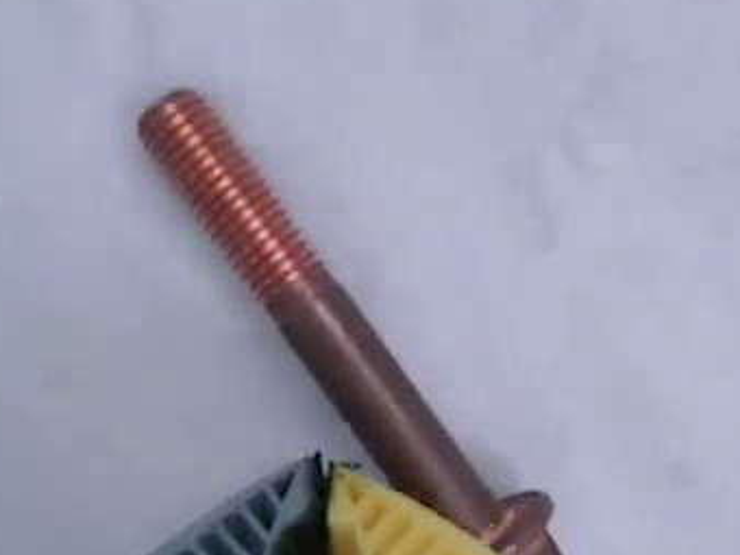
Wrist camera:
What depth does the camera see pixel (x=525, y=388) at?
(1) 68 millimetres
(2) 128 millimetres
2
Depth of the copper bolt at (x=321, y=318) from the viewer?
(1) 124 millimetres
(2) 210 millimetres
1
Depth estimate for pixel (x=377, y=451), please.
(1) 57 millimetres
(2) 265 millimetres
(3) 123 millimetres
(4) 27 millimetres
3
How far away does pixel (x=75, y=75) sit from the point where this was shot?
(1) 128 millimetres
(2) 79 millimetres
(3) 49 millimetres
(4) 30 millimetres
1
